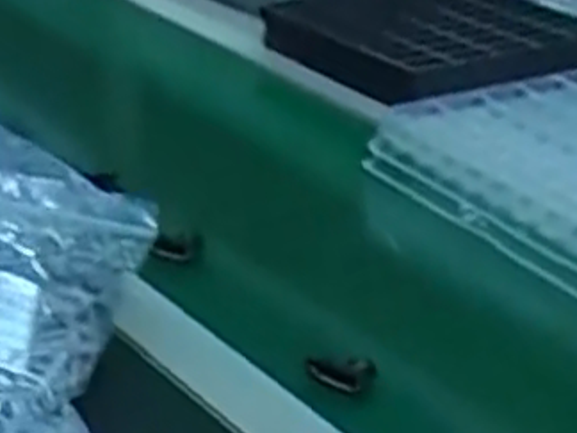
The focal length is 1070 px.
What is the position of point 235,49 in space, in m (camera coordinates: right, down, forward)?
(-0.049, -0.156, 0.997)

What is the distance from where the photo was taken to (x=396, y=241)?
0.860 m

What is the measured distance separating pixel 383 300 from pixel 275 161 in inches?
8.03

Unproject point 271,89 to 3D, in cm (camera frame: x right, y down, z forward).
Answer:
(-1.6, -11.8, 99.8)

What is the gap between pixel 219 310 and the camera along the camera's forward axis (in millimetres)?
909

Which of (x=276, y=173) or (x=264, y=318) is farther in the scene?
(x=276, y=173)

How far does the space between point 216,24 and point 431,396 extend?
39.5 centimetres

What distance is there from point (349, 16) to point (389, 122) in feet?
0.822

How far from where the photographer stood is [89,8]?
1.145 metres

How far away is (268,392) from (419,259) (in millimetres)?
315

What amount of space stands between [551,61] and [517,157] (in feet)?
0.664

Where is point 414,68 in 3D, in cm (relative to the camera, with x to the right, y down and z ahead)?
(10.3, -12.1, 87.5)

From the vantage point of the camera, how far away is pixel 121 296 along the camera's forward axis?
552mm

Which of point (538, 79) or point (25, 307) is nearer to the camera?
point (25, 307)

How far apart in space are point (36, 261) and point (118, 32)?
2.008 ft

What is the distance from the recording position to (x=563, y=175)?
73.3 centimetres

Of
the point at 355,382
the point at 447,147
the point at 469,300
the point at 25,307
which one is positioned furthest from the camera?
the point at 469,300

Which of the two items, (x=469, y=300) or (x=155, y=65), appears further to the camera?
(x=155, y=65)

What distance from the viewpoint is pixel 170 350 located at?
1.866 ft

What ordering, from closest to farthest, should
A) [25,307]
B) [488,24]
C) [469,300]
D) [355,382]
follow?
[25,307]
[355,382]
[469,300]
[488,24]

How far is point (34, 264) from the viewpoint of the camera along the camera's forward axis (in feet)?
1.623

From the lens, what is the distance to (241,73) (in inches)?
39.50

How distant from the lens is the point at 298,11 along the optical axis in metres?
0.957
